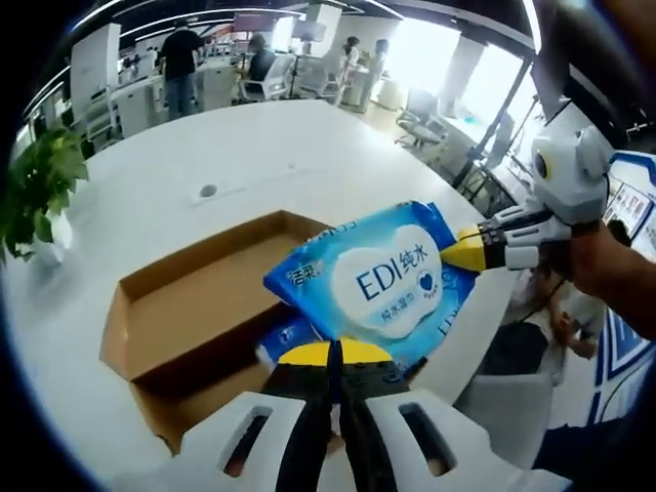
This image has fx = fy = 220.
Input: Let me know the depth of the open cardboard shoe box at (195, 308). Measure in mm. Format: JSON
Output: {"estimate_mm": 214}
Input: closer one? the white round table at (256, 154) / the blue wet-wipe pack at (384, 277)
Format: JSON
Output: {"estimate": "blue wet-wipe pack"}
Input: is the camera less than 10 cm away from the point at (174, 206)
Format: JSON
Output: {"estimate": false}
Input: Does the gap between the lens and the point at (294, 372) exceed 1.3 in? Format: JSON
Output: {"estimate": true}
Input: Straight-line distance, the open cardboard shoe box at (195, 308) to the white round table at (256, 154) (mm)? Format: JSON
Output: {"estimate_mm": 443}
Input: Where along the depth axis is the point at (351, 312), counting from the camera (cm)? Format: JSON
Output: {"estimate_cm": 12.5}
